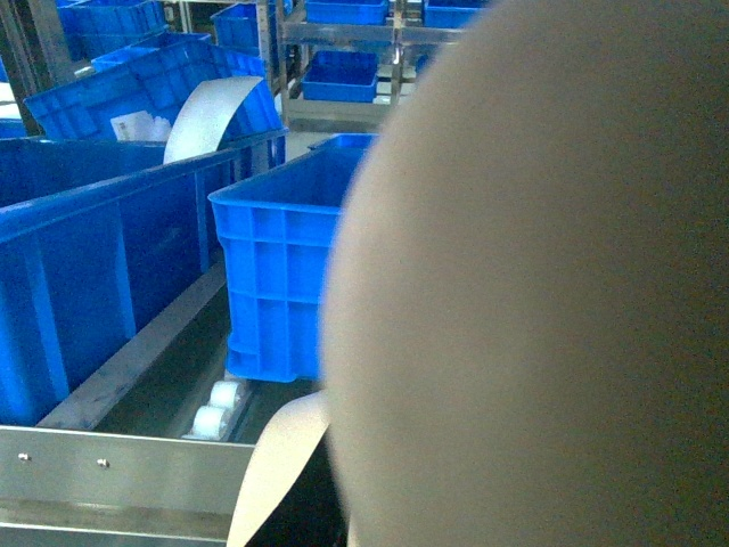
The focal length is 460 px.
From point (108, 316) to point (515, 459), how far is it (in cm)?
44.3

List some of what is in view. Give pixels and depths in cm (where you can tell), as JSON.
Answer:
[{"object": "curled white sheet", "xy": [211, 108]}, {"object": "beige tray", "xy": [535, 286], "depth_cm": 4.8}]

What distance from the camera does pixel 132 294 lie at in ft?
1.43

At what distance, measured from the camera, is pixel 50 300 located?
334mm

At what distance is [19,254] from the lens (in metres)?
0.31

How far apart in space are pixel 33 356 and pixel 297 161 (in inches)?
14.52

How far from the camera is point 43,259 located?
327 millimetres

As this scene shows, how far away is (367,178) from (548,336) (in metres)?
0.03

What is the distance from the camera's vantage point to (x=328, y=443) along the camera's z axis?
85mm

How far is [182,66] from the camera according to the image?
90.3 centimetres

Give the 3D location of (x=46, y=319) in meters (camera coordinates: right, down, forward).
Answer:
(-0.243, 0.027, 0.337)

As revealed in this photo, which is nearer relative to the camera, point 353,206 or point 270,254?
point 353,206

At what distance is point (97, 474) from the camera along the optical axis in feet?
1.10

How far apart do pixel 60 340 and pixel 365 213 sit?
1.240 feet

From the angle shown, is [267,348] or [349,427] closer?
[349,427]

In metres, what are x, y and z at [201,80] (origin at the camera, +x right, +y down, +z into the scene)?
(-0.350, -0.411, 0.921)

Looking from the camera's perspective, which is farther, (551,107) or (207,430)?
(207,430)

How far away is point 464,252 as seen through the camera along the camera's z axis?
51 mm
